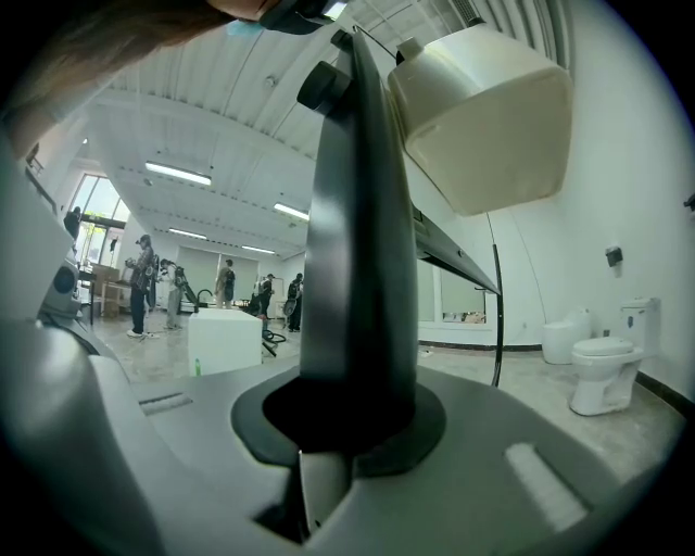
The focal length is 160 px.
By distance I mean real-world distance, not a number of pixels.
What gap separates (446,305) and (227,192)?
4.640 metres

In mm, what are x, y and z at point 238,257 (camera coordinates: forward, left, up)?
(5299, 3811, 614)

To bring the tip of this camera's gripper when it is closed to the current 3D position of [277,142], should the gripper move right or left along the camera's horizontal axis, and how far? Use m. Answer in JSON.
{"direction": "left", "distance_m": 0.871}

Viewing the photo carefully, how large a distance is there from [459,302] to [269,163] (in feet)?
12.356

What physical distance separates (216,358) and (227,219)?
389.9 cm

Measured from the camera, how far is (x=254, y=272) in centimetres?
562.1

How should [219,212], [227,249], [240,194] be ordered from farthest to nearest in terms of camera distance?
[227,249] > [219,212] > [240,194]

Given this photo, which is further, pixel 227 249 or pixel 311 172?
pixel 227 249

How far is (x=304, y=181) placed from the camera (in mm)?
2601

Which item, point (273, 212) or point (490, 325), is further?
point (273, 212)

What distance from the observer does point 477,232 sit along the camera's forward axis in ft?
7.440

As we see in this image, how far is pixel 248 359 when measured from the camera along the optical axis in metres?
1.411

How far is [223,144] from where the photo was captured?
160.0 centimetres

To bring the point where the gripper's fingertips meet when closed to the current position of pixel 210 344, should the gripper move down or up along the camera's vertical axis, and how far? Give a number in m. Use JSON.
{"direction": "down", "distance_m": 0.576}

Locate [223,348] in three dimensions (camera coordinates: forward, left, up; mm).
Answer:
(1250, 1127, -682)

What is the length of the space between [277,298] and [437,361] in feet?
16.188

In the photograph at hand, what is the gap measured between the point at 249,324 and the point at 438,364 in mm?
2191

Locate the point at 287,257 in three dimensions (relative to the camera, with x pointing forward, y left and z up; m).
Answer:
(5.509, 1.981, 0.593)

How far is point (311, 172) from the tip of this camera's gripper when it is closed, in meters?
2.806

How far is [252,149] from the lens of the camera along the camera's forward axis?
1.795 meters

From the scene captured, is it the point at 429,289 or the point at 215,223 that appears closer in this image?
the point at 429,289

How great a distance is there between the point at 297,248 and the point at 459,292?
15.588 feet

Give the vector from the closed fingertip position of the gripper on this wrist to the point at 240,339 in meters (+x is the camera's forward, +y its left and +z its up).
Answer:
(1.281, 1.006, -0.577)

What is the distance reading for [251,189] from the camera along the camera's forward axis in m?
2.662

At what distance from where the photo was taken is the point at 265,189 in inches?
106.89

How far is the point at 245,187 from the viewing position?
2.579 metres

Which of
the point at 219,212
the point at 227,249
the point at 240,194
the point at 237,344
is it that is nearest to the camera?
the point at 237,344
